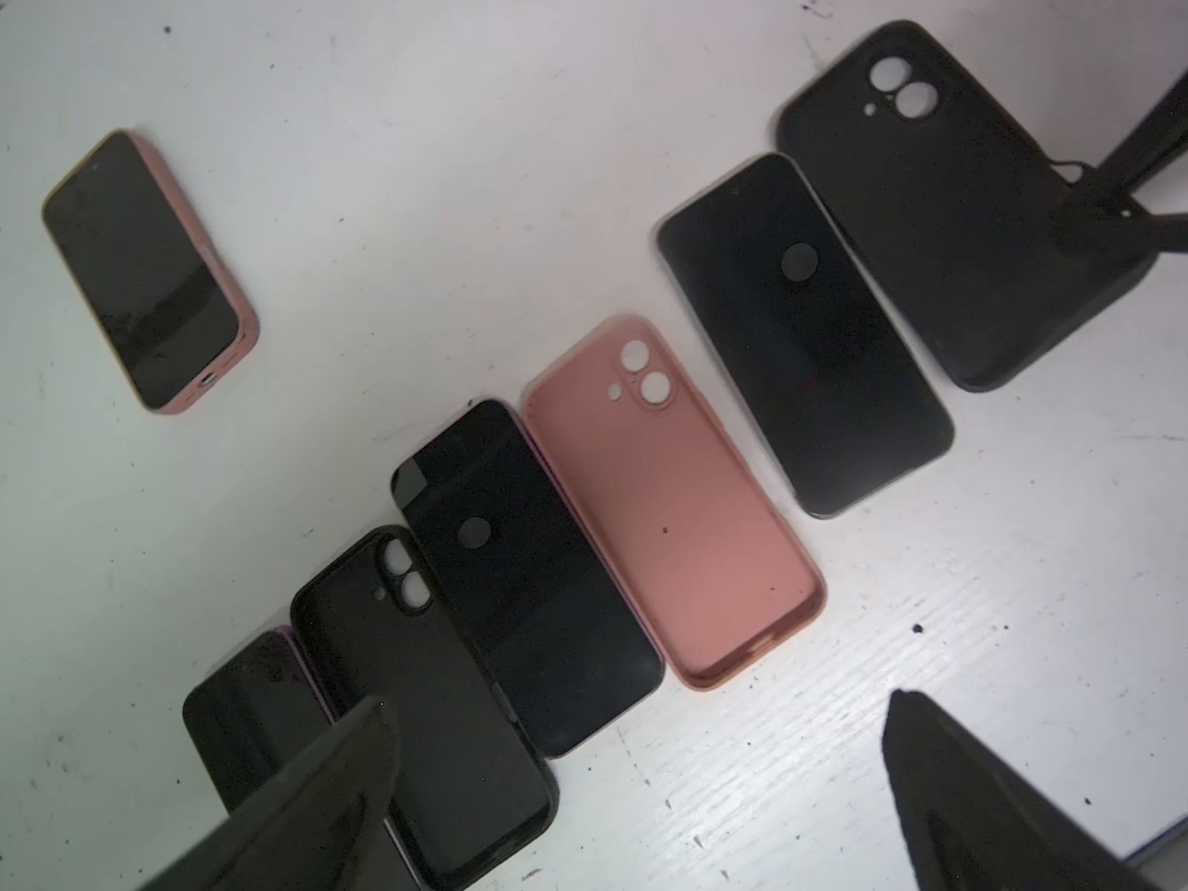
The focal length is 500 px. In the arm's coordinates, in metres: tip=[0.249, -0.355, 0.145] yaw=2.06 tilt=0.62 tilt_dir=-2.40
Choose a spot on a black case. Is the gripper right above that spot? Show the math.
Black case: pixel (940, 189)
Going straight down, the gripper lands at: (691, 599)
Offset right in the image ≈ 0.113 m
Offset up in the image ≈ 0.168 m
Image right, in the arm's axes = (cos(yaw), sin(yaw)) = (cos(2.06), sin(2.06)) = (-0.470, 0.883)
Image up, in the arm's axes = (-sin(yaw), cos(yaw)) = (-0.883, -0.470)
Move = offset right * image right + offset up * image up = 0.113 * (-0.470, 0.883) + 0.168 * (-0.883, -0.470) = (-0.201, 0.021) m
New position = tip + move = (0.249, -0.355) + (-0.201, 0.021) = (0.048, -0.334) m
Distance to move = sqrt((-0.201)^2 + 0.021^2) = 0.202 m
Lined up (within 0.02 m)? 0.202 >= 0.02, so no
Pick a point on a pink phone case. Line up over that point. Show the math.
Pink phone case: pixel (716, 571)
Going straight down, the gripper lands at: (691, 599)
Offset right in the image ≈ 0.011 m
Offset up in the image ≈ 0.012 m
Image right, in the arm's axes = (cos(yaw), sin(yaw)) = (cos(2.06), sin(2.06)) = (-0.470, 0.883)
Image up, in the arm's axes = (-sin(yaw), cos(yaw)) = (-0.883, -0.470)
Move = offset right * image right + offset up * image up = 0.011 * (-0.470, 0.883) + 0.012 * (-0.883, -0.470) = (-0.016, 0.004) m
New position = tip + move = (0.249, -0.355) + (-0.016, 0.004) = (0.233, -0.351) m
Distance to move = sqrt((-0.016)^2 + 0.004^2) = 0.016 m
Already lined up (within 0.02 m)? 0.016 < 0.02, so yes
